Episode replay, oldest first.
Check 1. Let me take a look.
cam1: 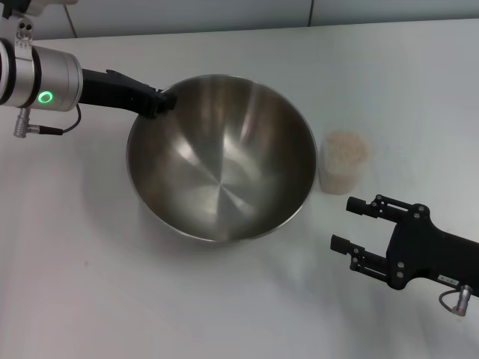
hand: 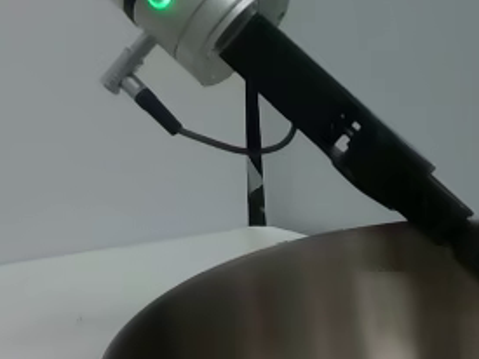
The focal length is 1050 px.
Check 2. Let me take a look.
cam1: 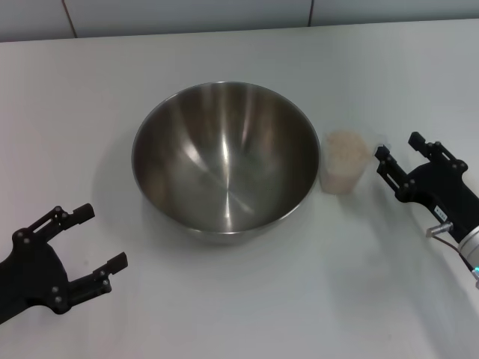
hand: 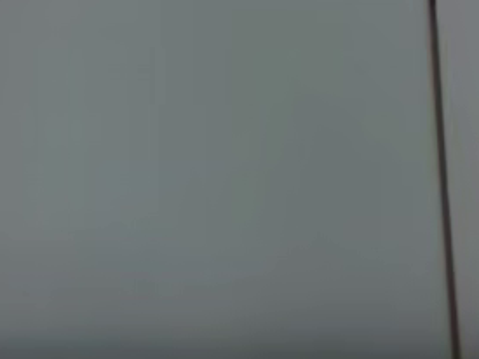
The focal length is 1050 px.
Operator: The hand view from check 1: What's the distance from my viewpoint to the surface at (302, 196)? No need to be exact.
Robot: 103 cm
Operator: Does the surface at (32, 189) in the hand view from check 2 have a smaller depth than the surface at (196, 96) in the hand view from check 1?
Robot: yes
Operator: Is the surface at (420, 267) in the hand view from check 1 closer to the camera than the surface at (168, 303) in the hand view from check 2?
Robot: yes
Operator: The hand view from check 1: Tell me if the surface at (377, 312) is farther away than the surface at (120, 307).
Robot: no
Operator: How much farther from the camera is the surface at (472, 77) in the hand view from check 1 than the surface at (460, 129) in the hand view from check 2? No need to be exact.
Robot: 30 cm
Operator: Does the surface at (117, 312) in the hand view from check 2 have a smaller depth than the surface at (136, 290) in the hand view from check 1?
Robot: yes
